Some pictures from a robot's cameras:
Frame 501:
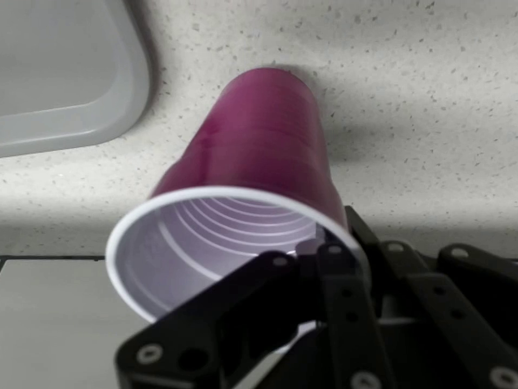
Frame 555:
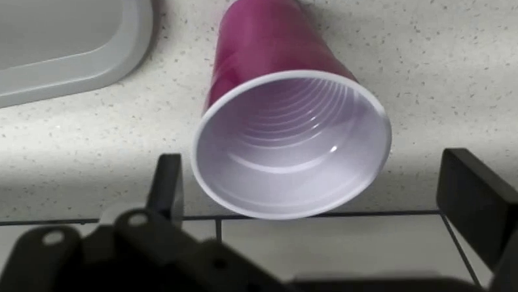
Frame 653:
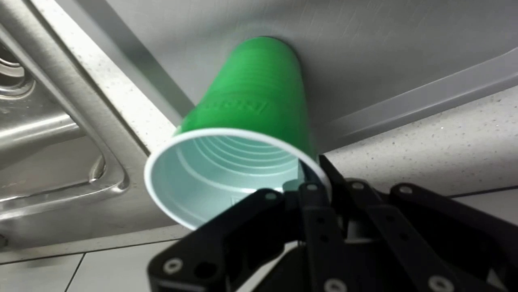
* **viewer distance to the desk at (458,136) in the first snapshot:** 27.0 cm.
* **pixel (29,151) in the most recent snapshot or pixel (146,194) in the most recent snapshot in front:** Pixel (146,194) in the most recent snapshot.
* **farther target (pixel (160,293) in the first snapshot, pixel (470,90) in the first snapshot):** Pixel (470,90) in the first snapshot.
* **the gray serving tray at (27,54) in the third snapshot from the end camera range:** 21.7 cm.
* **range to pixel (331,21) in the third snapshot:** 20.5 cm.
